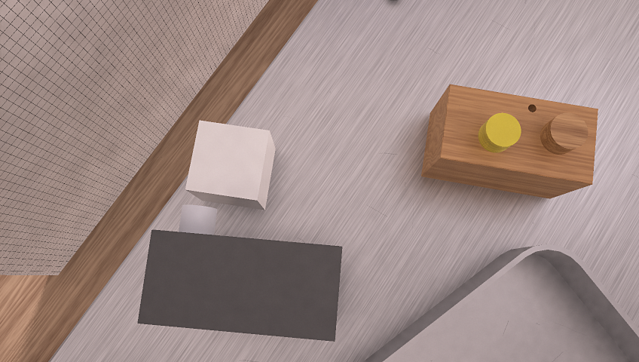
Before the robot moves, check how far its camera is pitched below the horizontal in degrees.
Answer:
79
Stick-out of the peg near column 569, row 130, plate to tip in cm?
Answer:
1.6
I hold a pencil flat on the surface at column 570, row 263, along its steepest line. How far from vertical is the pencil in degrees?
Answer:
0
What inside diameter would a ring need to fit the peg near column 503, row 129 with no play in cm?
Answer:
2.3
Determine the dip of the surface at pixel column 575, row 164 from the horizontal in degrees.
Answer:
0
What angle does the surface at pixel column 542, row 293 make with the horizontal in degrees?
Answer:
0
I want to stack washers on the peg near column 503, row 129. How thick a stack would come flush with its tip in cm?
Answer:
1.6
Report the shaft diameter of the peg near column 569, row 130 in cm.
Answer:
2.5
